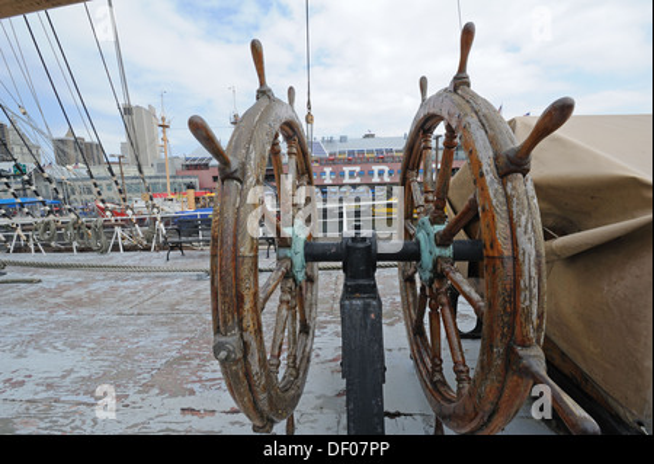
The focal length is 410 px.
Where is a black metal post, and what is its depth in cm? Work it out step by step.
Location: (362, 338)
Endpoints: (358, 237), (366, 434)
Span in pixels = sqrt((366 - 358)^2 + (434 - 237)^2) = 197 px
True span: about 82.2 cm
Depth = focal length * true span / span in pixels = 410 * 82.2 / 197 = 171.1 cm
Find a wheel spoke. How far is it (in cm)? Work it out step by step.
Location: (454, 342)
Endpoints: (441, 288), (464, 390)
Span in pixels = sqrt((464 - 441)^2 + (390 - 288)^2) = 105 px
True span: about 47.8 cm
Depth = focal length * true span / span in pixels = 410 * 47.8 / 105 = 186.6 cm
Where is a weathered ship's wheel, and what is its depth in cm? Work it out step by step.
Location: (497, 265)
Endpoints: (471, 24), (480, 431)
Span in pixels = sqrt((480 - 471)^2 + (431 - 24)^2) = 407 px
True span: about 145.0 cm
Depth = focal length * true span / span in pixels = 410 * 145.0 / 407 = 146.1 cm
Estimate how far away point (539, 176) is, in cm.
174.2
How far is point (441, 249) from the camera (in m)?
1.968
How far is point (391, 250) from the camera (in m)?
1.974
